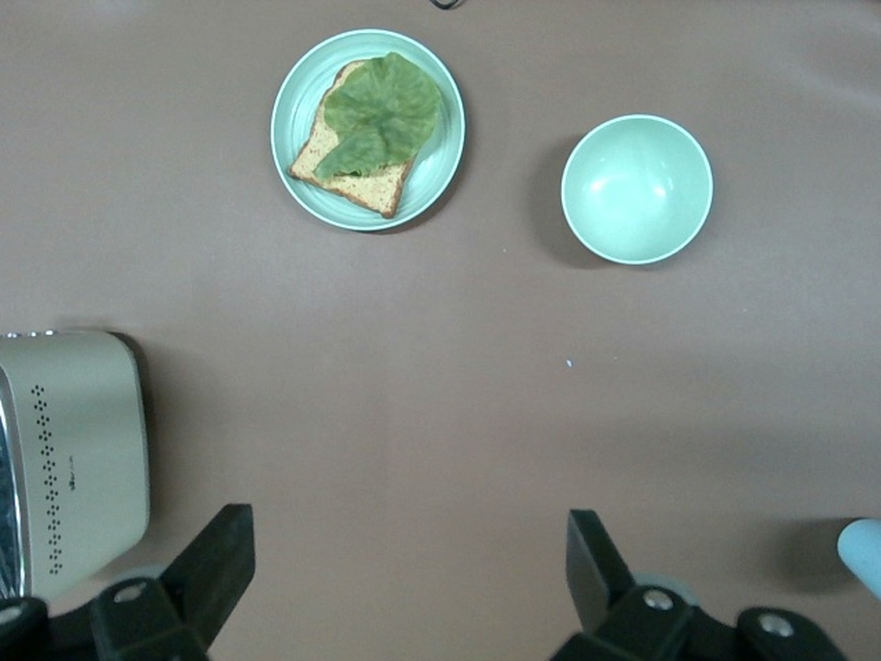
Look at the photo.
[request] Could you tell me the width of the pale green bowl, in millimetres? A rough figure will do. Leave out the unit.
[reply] 134
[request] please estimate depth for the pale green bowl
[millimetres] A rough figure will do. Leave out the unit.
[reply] 524
